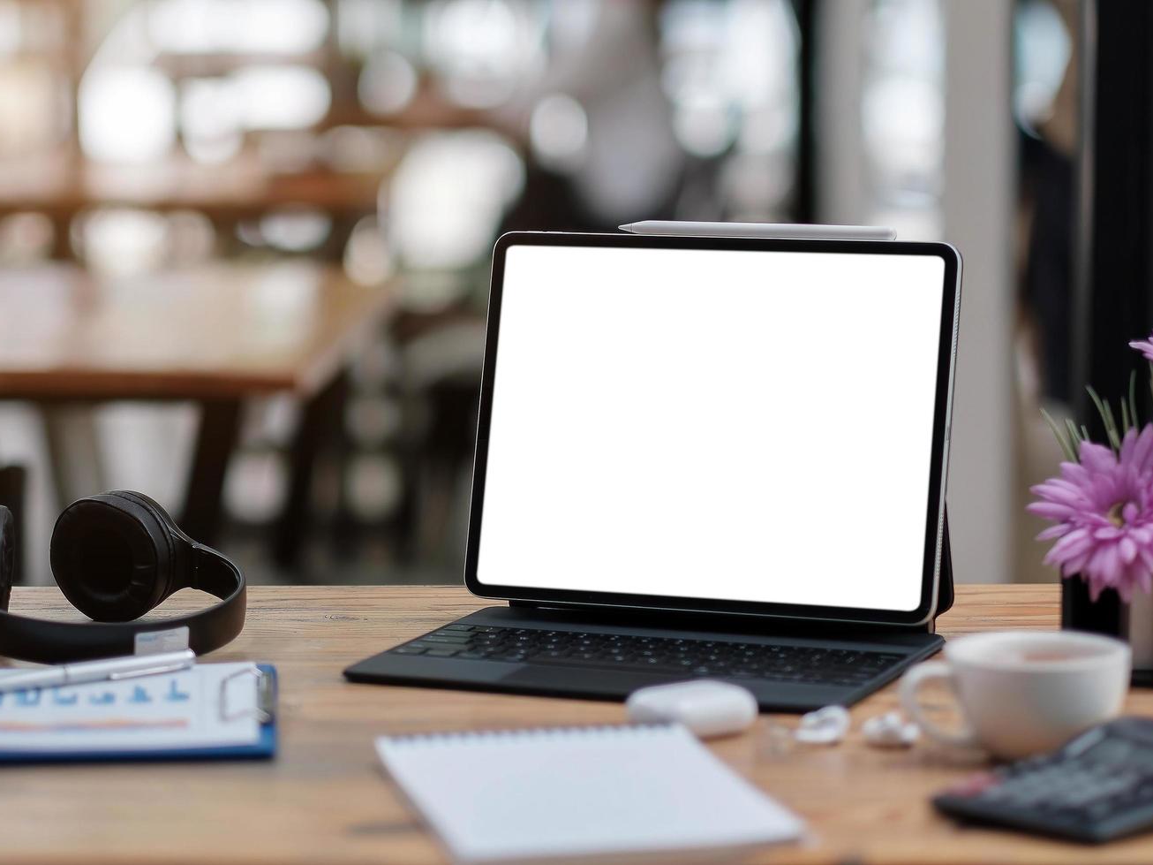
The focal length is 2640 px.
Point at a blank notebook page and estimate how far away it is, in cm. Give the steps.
Location: (582, 793)
Edges: (390, 775), (800, 822)
Size in pixels = sqrt((800 - 390)**2 + (822 - 775)**2) = 413 px
True size ~ 18.6 cm
Depth = focal length * true size / size in pixels = 2640 * 18.6 / 413 = 118.9 cm
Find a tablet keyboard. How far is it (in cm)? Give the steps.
Location: (655, 656)
Edges: (396, 648), (900, 661)
Size in pixels = sqrt((900 - 396)**2 + (661 - 648)**2) = 504 px
True size ~ 27.7 cm
Depth = focal length * true size / size in pixels = 2640 * 27.7 / 504 = 145.1 cm
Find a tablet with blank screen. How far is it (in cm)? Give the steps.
Location: (715, 427)
Edges: (480, 427), (946, 422)
Size in pixels = sqrt((946 - 480)**2 + (427 - 422)**2) = 466 px
True size ~ 27.2 cm
Depth = focal length * true size / size in pixels = 2640 * 27.2 / 466 = 154.1 cm
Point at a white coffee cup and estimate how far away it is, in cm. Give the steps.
Location: (1025, 687)
Edges: (901, 700), (1130, 675)
Size in pixels = sqrt((1130 - 901)**2 + (700 - 675)**2) = 230 px
True size ~ 10.9 cm
Depth = focal length * true size / size in pixels = 2640 * 10.9 / 230 = 125.1 cm
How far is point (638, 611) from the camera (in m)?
1.567
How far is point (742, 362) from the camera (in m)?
1.539
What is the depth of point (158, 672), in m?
1.405
